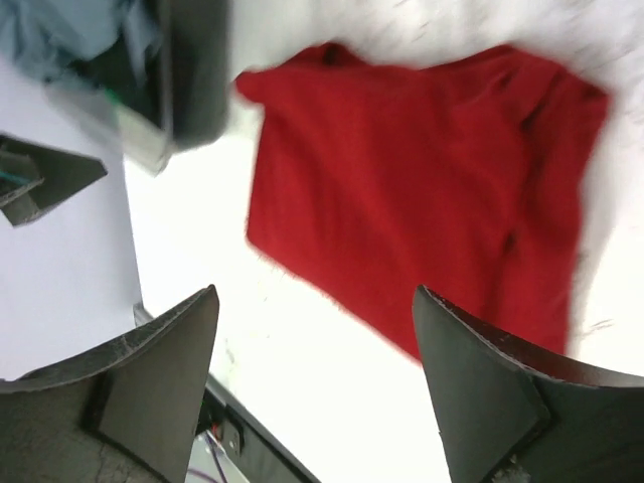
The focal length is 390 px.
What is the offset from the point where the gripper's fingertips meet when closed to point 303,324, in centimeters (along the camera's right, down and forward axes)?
(-1.6, 6.9, 28.2)

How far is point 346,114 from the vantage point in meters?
0.248

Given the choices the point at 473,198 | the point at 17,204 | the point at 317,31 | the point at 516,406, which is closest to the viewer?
the point at 516,406

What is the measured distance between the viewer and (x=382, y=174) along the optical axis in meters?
0.247

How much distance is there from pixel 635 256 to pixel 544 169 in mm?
65

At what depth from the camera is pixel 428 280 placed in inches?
10.23

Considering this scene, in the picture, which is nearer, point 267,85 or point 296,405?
point 267,85

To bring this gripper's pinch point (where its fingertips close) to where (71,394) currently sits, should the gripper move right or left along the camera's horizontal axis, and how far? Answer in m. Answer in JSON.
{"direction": "left", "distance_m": 0.037}

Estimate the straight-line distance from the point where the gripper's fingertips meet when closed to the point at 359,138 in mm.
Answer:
133

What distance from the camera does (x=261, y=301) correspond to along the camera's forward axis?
18.86 inches

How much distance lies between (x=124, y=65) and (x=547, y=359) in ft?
1.630

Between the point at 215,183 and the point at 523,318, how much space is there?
370 millimetres

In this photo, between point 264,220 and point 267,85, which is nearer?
point 267,85

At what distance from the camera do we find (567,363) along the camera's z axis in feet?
0.260

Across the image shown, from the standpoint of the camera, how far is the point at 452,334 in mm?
106

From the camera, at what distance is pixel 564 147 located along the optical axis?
0.204m

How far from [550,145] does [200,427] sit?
0.682 m

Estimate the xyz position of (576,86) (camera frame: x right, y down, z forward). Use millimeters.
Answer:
(129, -79, 196)

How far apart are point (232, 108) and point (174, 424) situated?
372mm

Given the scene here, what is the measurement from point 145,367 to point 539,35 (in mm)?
244

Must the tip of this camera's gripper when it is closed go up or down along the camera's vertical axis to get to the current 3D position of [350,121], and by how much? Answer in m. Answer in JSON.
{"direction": "up", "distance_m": 0.097}

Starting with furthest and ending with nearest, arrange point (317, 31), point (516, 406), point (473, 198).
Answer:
1. point (317, 31)
2. point (473, 198)
3. point (516, 406)

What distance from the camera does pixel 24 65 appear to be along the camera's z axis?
0.563 meters

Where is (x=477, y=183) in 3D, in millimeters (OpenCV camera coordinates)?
(92, -34, 229)

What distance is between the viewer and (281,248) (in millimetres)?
351

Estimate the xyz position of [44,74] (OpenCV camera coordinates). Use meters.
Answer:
(-0.408, -0.248, 0.577)

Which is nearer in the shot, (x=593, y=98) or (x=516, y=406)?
(x=516, y=406)
